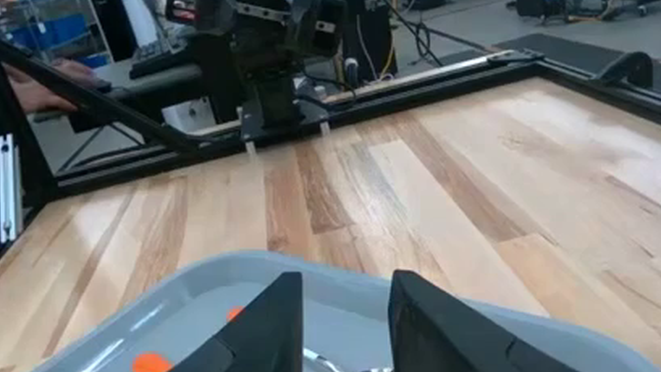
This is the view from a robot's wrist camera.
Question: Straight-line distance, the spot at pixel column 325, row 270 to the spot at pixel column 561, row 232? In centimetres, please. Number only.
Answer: 18.4

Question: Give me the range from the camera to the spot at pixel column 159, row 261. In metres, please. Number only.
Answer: 0.501

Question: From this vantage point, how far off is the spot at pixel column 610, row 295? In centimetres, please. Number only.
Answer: 33.8

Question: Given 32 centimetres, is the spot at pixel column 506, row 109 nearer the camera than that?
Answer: No.

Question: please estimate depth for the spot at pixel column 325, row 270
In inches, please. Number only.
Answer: 15.3

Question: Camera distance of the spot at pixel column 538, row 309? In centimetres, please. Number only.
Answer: 33.8

